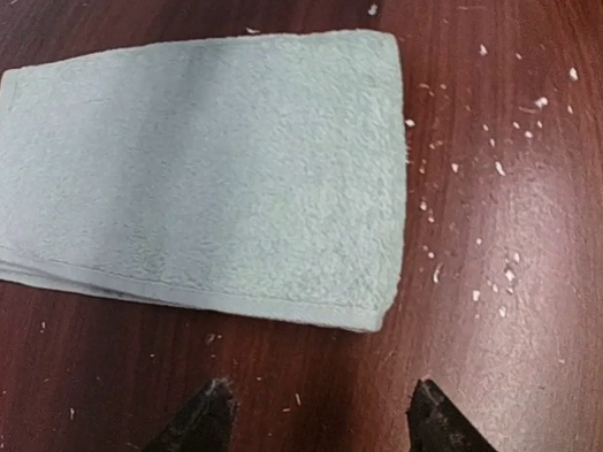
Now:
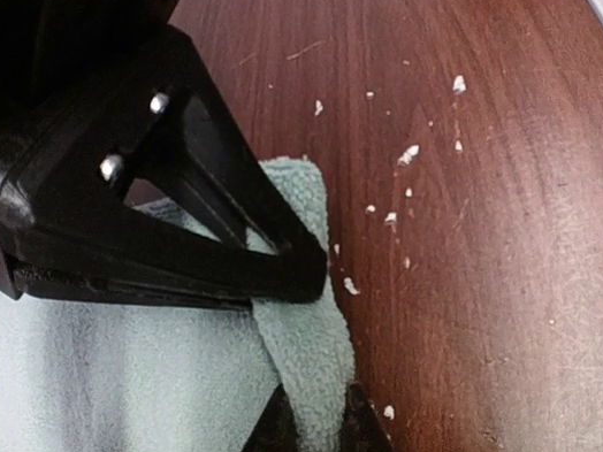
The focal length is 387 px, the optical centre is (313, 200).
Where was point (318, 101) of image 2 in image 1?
[482, 46]
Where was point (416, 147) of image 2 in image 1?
[545, 99]
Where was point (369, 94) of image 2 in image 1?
[518, 56]
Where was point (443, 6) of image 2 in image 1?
[568, 22]
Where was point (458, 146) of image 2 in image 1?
[570, 109]
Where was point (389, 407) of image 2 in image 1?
[517, 255]
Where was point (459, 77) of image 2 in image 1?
[573, 69]
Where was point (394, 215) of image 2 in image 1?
[530, 134]
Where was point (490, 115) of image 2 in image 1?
[589, 100]
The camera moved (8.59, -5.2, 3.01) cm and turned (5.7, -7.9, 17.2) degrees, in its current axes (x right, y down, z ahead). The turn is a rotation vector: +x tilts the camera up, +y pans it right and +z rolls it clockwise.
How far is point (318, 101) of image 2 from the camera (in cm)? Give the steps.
Match in image 1: (482, 46)
Lens distortion: too large to triangulate
Depth by eye ≈ 14.6 cm
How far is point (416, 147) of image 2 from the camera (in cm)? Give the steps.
Match in image 1: (545, 99)
Lens distortion: too large to triangulate
Depth by eye ≈ 12.4 cm
